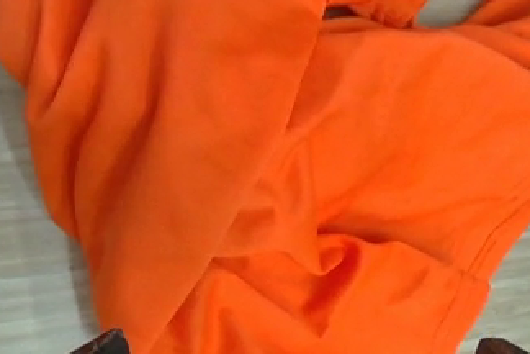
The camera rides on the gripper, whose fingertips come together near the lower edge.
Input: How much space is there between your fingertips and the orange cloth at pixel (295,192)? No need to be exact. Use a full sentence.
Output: The Euclidean distance from the gripper fingertips to the orange cloth is 116 millimetres.
